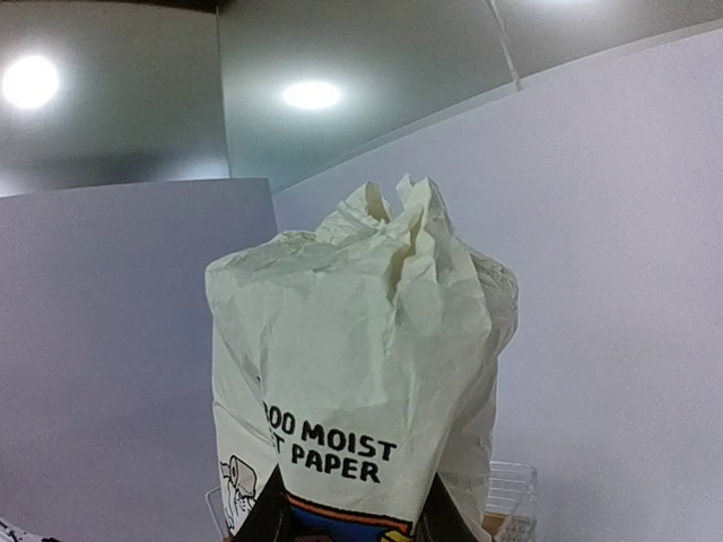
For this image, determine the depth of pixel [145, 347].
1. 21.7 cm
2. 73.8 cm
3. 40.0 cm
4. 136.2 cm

2.

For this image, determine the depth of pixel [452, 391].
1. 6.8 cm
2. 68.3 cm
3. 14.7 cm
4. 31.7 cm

1.

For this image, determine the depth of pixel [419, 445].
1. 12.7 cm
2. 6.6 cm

2.

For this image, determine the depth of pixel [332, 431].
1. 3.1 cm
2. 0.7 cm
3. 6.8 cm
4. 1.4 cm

3.

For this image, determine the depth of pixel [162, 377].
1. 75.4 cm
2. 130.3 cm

1.

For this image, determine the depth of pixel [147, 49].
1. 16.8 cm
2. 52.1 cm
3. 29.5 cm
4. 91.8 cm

4.

